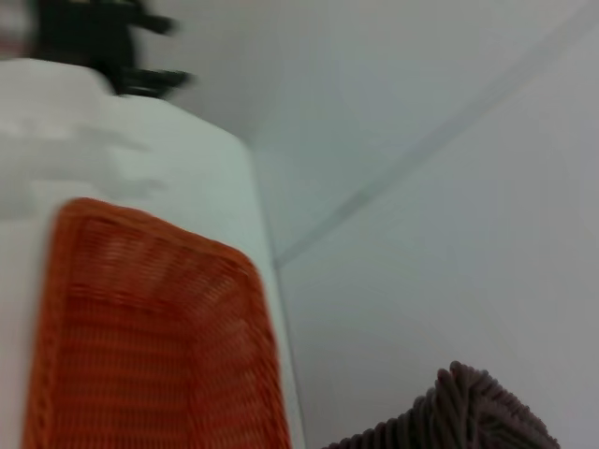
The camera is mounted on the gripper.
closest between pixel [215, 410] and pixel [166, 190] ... Pixel [215, 410].
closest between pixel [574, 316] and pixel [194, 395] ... Pixel [574, 316].
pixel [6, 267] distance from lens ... 0.463 metres.
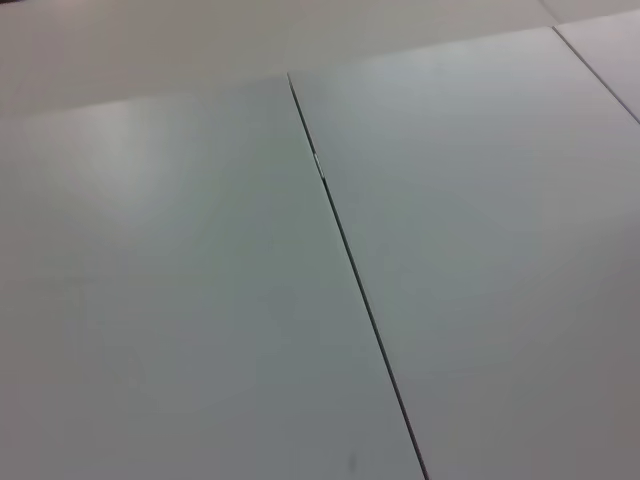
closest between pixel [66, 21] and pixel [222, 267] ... Pixel [222, 267].
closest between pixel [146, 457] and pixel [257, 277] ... Pixel [146, 457].
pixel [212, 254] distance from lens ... 0.601 metres.
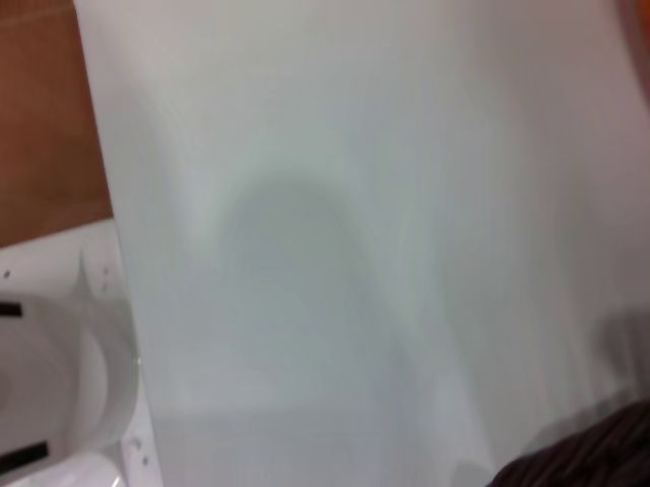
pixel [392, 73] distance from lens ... 0.312 metres.
